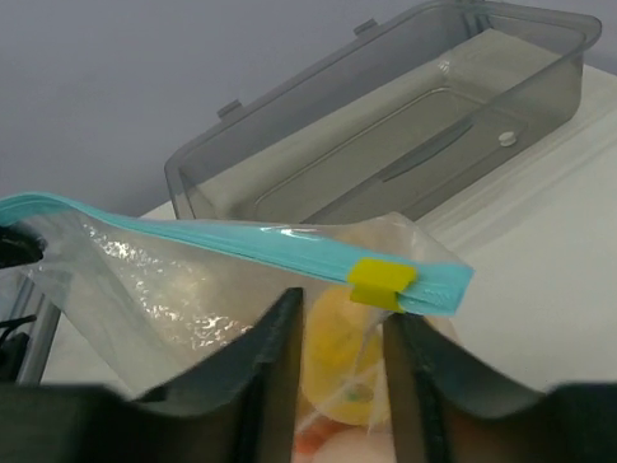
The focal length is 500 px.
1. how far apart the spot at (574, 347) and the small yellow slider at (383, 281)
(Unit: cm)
24.2cm
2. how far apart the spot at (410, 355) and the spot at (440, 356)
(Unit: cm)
0.6cm
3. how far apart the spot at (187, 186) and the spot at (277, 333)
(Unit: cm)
50.5cm
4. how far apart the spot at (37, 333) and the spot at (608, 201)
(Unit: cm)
63.5cm
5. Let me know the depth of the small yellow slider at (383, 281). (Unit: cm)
13.2cm
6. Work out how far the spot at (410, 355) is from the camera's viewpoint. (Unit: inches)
3.6in
